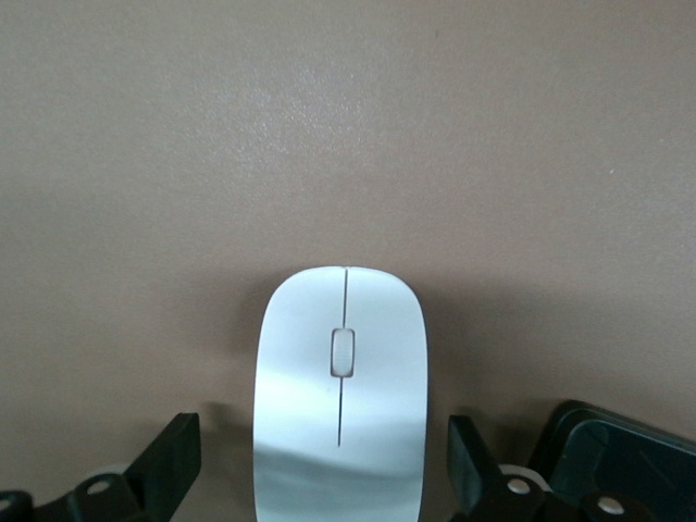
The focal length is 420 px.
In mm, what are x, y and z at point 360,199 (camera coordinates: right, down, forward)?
(3, -25, 157)

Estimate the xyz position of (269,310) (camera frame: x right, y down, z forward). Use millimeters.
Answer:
(-28, 15, 145)

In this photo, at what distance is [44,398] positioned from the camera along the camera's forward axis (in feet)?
0.537

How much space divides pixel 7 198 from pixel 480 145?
0.579 ft

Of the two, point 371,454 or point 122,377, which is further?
point 122,377

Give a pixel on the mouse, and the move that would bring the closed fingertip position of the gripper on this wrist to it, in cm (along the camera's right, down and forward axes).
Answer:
[339, 381], offset (0.6, -2.4, -2.3)

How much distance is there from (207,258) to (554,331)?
0.446 feet

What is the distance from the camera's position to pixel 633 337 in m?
0.163

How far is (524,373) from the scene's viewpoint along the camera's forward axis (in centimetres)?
16.4

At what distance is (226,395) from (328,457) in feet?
0.162

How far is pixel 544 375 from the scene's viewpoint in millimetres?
164

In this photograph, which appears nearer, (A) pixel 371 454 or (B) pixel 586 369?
(A) pixel 371 454

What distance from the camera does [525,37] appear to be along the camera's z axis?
5.92 inches

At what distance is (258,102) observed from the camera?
0.500 ft

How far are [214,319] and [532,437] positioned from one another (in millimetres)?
134

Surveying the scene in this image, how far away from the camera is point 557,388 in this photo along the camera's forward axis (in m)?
0.165

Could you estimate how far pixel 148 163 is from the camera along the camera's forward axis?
154mm
